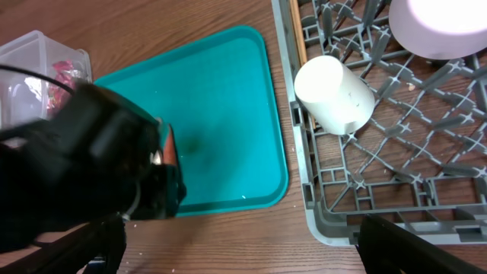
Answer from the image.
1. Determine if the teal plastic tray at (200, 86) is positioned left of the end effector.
yes
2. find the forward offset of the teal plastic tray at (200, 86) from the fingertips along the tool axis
37.6 cm
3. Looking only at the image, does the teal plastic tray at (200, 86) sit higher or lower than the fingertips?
higher
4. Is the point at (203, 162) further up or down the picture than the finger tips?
up
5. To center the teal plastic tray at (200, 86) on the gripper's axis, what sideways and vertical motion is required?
left by 7.7 cm and down by 3.4 cm
